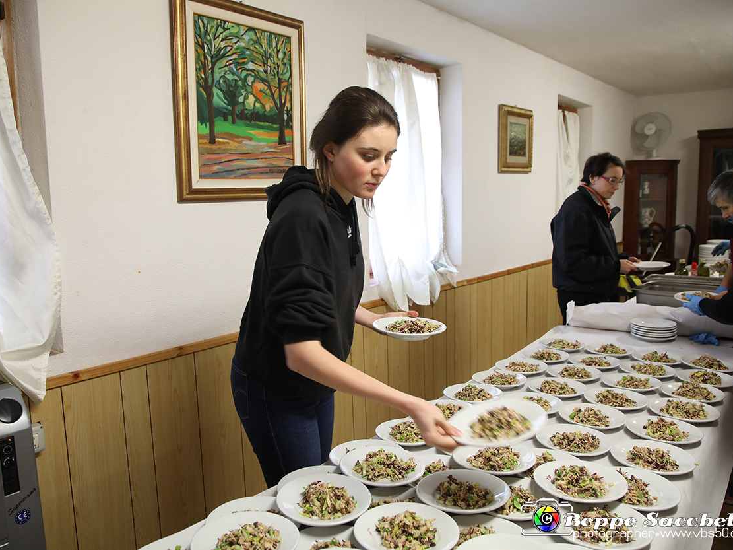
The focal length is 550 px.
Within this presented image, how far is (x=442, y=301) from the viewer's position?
352cm

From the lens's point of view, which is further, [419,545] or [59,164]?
[59,164]

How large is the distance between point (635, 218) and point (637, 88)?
1478 mm

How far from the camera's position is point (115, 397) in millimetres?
1818

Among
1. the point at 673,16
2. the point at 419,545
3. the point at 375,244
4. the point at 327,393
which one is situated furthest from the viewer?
the point at 673,16

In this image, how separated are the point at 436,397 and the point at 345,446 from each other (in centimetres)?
223

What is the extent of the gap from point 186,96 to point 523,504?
167cm

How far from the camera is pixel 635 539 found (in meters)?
1.03

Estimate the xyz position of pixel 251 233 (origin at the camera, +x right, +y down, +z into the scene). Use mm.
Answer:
(-475, -171, 2238)

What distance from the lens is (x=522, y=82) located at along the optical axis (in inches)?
168

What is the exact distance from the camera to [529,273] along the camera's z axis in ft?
15.1

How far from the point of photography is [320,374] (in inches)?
44.4

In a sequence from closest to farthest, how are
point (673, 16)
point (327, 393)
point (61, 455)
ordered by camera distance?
point (327, 393)
point (61, 455)
point (673, 16)

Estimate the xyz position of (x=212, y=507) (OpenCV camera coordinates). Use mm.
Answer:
(-607, 913, 2137)

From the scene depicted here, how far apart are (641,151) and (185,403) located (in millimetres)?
6615

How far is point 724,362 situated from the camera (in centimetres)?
215

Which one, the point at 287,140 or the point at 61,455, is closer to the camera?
the point at 61,455

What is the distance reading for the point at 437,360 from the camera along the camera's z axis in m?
3.51

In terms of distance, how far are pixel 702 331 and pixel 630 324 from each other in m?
0.28

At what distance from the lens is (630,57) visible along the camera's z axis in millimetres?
4736

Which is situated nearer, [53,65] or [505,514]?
[505,514]

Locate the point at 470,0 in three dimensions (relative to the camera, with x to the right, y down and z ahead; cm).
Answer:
(60, -159, 318)

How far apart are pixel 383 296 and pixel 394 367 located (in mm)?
427
